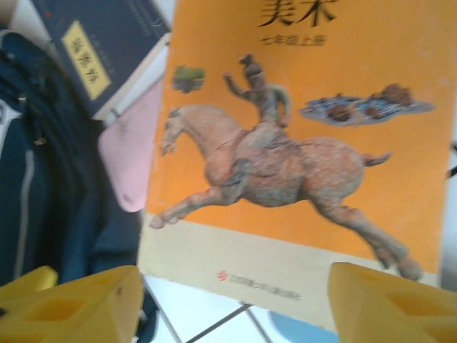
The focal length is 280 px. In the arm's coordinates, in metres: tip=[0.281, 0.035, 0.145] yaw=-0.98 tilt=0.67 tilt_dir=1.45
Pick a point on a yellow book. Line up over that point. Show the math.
Yellow book: at (303, 132)
Spot straight below the gripper: (314, 220)
Offset right in the image ≈ -0.008 m
Offset up in the image ≈ 0.057 m
Image right, in the arm's axes = (cos(yaw), sin(yaw)) = (cos(-0.98), sin(-0.98)) = (0.557, -0.830)
Image up, in the arm's axes = (-sin(yaw), cos(yaw)) = (0.830, 0.557)
Move = offset right × image right + offset up × image up = -0.008 × (0.557, -0.830) + 0.057 × (0.830, 0.557) = (0.043, 0.038) m
Goal = tip + move = (0.281, 0.035) + (0.043, 0.038) = (0.324, 0.073) m
Length of the move = √(0.043² + 0.038²) = 0.057 m
Lined up to begin with (within 0.02 m)? 0.057 ≥ 0.02, so no
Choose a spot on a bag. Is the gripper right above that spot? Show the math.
Bag: at (64, 221)
Spot straight below the gripper: (314, 220)
Offset right in the image ≈ -0.235 m
Offset up in the image ≈ -0.016 m
Image right, in the arm's axes = (cos(yaw), sin(yaw)) = (cos(-0.98), sin(-0.98)) = (0.557, -0.830)
Image up, in the arm's axes = (-sin(yaw), cos(yaw)) = (0.830, 0.557)
Move = offset right × image right + offset up × image up = -0.235 × (0.557, -0.830) + (-0.016) × (0.830, 0.557) = (-0.144, 0.186) m
Goal = tip + move = (0.281, 0.035) + (-0.144, 0.186) = (0.137, 0.221) m
Length of the move = √((-0.144)² + 0.186²) = 0.235 m
Lined up (within 0.02 m)? 0.235 ≥ 0.02, so no
